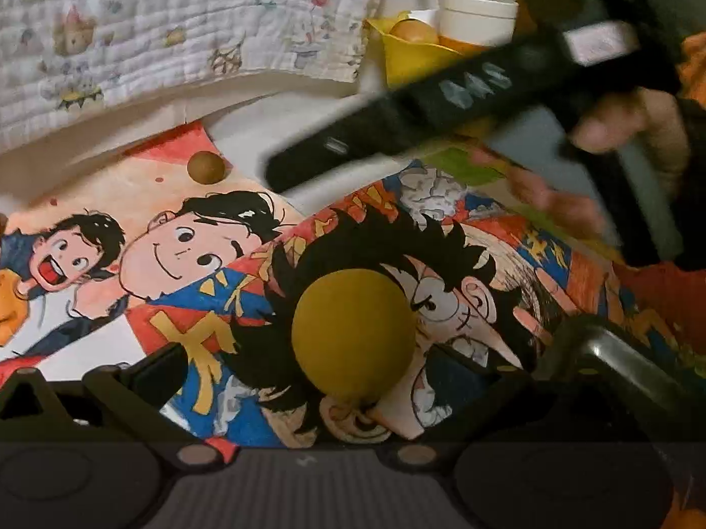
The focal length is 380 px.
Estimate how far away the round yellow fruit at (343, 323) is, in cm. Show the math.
Actual span ~ 5.7 cm
Opposite edges: (307, 287), (400, 379)
Span in pixels = sqrt((400 - 307)**2 + (379 - 287)**2) = 131 px
Depth = focal length * actual span / span in pixels = 380 * 5.7 / 131 = 16.5 cm
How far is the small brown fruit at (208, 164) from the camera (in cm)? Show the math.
Actual span ~ 2.7 cm
Opposite edges: (203, 184), (213, 152)
Span in pixels = sqrt((213 - 203)**2 + (184 - 152)**2) = 34 px
Depth = focal length * actual span / span in pixels = 380 * 2.7 / 34 = 30.2 cm
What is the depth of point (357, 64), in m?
0.372
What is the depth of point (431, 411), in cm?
16.7
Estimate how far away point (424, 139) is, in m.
0.119
